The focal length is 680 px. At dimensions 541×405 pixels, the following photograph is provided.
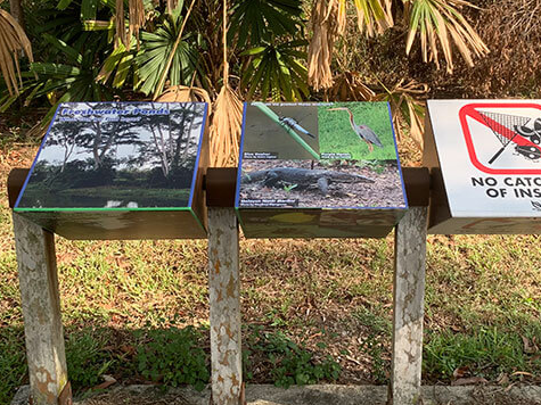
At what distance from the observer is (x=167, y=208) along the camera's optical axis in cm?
191

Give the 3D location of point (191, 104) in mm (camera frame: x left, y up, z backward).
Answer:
(270, 340, -2356)

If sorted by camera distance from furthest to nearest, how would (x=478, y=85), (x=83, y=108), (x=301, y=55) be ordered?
(x=478, y=85) → (x=301, y=55) → (x=83, y=108)

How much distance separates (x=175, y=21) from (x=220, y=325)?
330cm

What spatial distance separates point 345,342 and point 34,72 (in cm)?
309

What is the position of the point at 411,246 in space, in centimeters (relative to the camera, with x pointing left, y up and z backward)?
(-47, -15, -222)

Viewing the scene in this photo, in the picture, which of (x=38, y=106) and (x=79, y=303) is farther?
(x=38, y=106)

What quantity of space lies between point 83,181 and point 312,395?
47.6 inches

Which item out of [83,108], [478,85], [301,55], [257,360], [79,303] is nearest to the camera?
[83,108]

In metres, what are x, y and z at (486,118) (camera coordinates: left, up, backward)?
(-0.72, 0.28, -2.23)

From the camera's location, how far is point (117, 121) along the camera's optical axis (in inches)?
89.1

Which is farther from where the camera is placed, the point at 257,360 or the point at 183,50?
the point at 183,50

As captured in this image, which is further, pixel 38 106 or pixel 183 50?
pixel 38 106

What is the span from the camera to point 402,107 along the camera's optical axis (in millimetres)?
4411

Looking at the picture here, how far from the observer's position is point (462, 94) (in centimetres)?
648

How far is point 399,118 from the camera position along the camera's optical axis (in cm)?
458

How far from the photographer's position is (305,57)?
4586 millimetres

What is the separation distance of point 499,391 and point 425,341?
48cm

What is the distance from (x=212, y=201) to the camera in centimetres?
221

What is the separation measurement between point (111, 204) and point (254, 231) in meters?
0.53

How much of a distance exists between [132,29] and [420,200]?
2.10m

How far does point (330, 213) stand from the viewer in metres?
1.96

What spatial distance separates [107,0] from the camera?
15.7 ft
